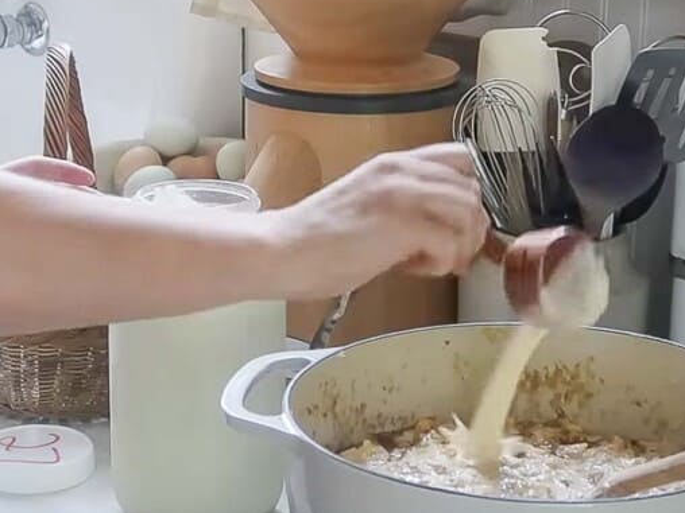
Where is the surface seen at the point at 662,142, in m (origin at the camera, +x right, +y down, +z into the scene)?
(0.21, -0.07, 1.01)

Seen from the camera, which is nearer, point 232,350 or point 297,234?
point 297,234

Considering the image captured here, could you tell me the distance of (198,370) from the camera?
3.20 ft

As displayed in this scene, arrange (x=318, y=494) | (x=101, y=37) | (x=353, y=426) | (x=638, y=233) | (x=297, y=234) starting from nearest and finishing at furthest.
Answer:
(x=297, y=234)
(x=318, y=494)
(x=353, y=426)
(x=638, y=233)
(x=101, y=37)

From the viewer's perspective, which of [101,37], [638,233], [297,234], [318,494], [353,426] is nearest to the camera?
[297,234]

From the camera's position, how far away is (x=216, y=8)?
1.40 metres

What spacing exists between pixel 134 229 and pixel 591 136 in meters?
0.48

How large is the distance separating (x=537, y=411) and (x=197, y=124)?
25.5 inches

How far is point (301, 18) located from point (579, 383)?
36 centimetres

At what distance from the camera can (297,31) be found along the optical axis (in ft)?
3.89

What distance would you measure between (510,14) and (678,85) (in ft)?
0.86

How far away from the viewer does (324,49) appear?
119cm

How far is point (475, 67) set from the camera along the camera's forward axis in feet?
4.26

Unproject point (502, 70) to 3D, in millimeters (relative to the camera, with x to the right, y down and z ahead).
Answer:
(116, -135, 1135)

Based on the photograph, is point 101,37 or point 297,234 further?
point 101,37

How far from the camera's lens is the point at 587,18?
3.94ft

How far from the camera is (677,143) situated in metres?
1.04

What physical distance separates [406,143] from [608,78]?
0.61 feet

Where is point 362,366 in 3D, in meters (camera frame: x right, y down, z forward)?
(0.01, 0.07, 0.93)

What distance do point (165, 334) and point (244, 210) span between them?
0.11 metres

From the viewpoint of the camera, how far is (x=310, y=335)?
4.08 feet

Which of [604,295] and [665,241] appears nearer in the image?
[604,295]

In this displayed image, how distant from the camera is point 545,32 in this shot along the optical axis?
114 centimetres
